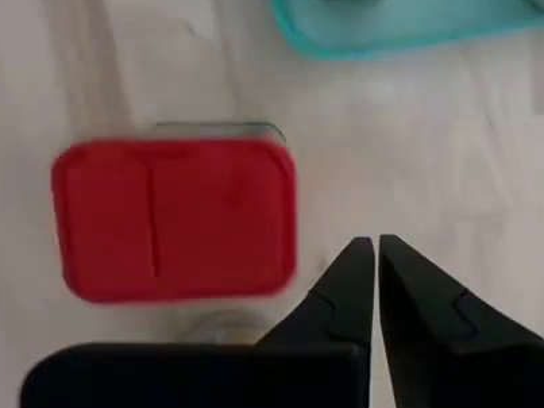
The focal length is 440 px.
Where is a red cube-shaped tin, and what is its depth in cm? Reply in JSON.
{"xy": [174, 200], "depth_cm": 11.5}
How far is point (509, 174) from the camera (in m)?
0.22
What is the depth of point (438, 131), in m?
0.21
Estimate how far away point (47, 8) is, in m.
0.17
